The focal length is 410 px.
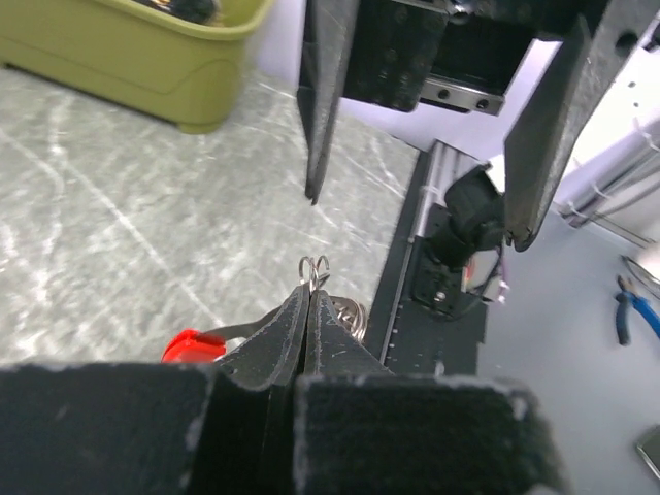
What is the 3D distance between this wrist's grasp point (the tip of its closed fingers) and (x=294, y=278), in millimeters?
345

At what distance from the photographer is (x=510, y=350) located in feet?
1.752

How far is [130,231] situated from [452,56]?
395 mm

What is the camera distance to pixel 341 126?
0.714m

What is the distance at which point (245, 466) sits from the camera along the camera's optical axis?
52 millimetres

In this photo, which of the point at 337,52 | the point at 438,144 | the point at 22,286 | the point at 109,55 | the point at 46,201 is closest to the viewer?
the point at 337,52

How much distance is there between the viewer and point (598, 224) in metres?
0.801

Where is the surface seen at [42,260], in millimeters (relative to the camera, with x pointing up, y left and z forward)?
(-10, 291, 406)

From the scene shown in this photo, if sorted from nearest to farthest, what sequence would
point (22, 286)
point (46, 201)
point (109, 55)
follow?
point (22, 286)
point (46, 201)
point (109, 55)

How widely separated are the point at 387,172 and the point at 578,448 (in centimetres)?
46.3

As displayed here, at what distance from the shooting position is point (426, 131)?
781 mm

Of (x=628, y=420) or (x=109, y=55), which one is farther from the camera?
(x=628, y=420)

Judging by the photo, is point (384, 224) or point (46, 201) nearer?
point (46, 201)

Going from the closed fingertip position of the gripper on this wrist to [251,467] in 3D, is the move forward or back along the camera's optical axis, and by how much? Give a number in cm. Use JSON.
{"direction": "back", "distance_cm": 9.5}

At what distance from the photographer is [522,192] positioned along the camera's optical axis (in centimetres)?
16.2

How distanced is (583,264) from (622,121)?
0.366 metres

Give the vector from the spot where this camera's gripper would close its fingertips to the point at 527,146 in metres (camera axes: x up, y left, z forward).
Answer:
(0.061, -0.089, 0.018)

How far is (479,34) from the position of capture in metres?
0.184

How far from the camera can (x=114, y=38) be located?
46.1 cm

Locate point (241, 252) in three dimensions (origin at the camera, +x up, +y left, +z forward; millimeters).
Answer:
(-2, 105, 491)

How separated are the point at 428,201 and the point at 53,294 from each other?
1.724 feet

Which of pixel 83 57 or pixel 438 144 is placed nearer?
pixel 83 57

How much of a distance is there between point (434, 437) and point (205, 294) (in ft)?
1.434

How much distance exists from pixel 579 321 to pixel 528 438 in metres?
0.695

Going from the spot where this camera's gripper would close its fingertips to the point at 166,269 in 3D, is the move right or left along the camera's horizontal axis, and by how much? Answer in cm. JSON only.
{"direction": "left", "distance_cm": 17.3}

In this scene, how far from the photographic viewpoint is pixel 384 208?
62.2cm

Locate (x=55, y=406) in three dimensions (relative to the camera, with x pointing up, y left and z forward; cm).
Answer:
(-1.3, 2.2, 3.2)
